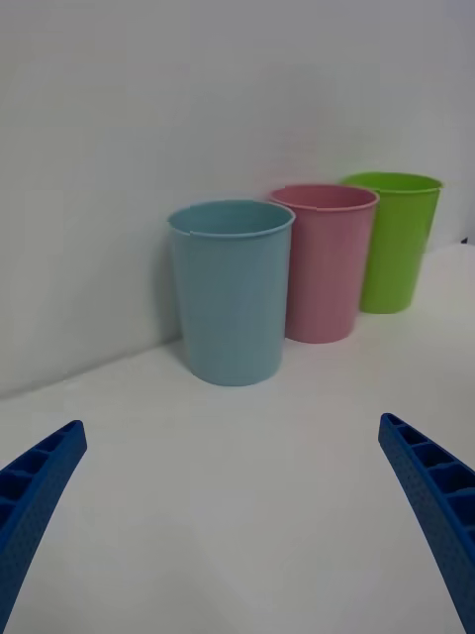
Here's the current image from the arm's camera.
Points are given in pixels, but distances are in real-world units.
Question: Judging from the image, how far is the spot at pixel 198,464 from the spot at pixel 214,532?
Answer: 8.6 cm.

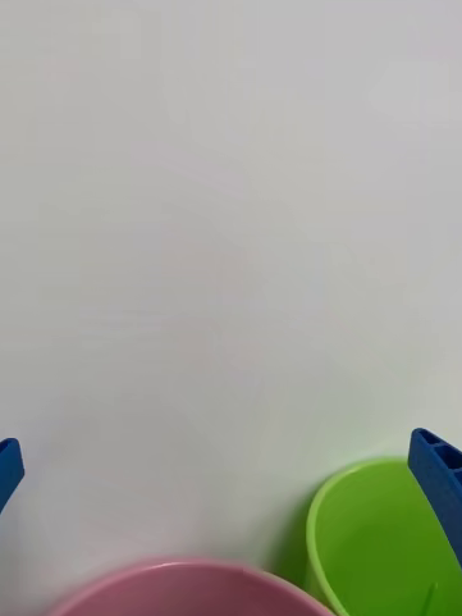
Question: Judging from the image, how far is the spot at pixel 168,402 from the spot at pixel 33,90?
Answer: 13.6 cm.

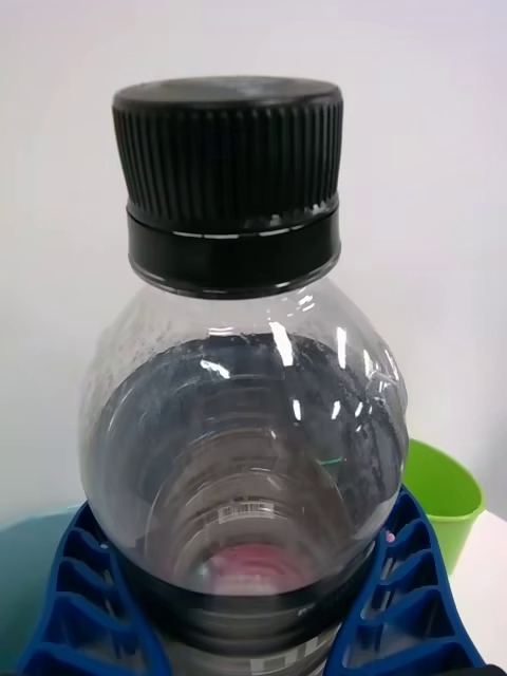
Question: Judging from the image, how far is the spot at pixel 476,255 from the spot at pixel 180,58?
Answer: 44.2 cm.

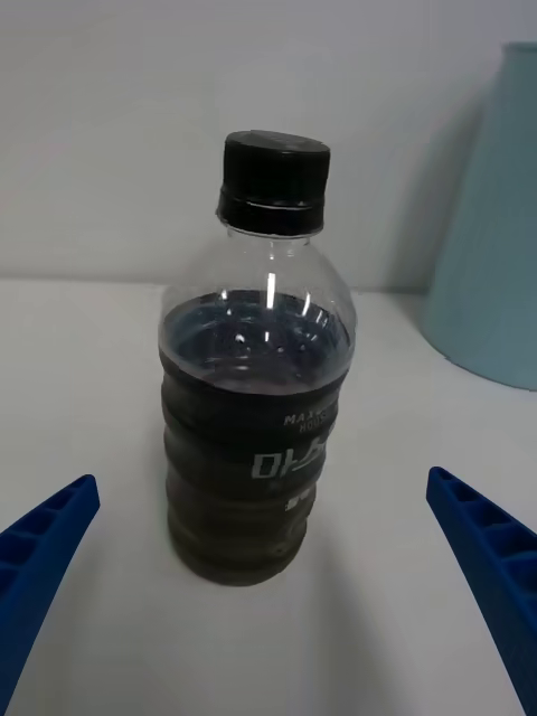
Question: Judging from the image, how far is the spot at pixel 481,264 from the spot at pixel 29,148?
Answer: 38.3 cm.

